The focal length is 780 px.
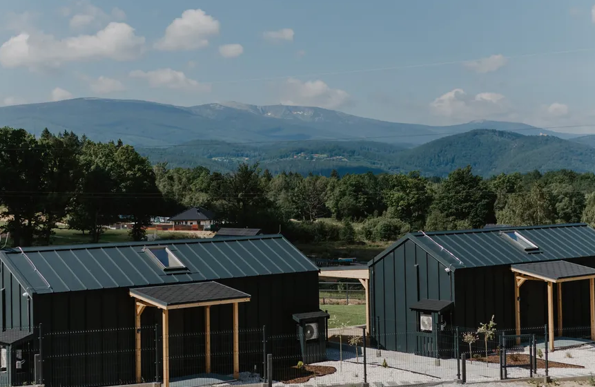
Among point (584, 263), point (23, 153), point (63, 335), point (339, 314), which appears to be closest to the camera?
point (63, 335)

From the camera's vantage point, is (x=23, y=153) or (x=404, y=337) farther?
(x=23, y=153)

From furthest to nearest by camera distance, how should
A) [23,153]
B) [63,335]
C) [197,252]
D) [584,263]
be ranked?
[23,153], [584,263], [197,252], [63,335]

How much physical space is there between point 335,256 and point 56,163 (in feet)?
92.6

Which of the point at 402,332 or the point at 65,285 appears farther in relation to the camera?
the point at 402,332

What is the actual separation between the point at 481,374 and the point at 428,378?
1.63 meters

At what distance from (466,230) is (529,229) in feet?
10.3

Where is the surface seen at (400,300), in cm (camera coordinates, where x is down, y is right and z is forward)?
(372, 356, 2721)

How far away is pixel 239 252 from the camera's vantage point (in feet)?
82.1

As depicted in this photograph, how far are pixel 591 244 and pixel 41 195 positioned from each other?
165ft

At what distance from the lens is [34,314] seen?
783 inches

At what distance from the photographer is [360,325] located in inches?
1268

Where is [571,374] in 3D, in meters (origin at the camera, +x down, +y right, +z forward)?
(5.21, 7.89, 22.56)

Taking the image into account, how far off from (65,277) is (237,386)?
543 centimetres

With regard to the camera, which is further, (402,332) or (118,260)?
(402,332)

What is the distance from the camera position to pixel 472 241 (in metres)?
28.2

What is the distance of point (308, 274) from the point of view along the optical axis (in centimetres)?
2506

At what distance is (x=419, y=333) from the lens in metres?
25.9

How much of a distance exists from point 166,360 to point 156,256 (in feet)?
13.4

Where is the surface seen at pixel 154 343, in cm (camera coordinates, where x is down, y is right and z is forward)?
(418, -397, 2183)

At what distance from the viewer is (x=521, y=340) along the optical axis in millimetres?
27228

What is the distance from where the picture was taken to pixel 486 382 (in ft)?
69.7

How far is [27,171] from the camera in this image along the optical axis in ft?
222
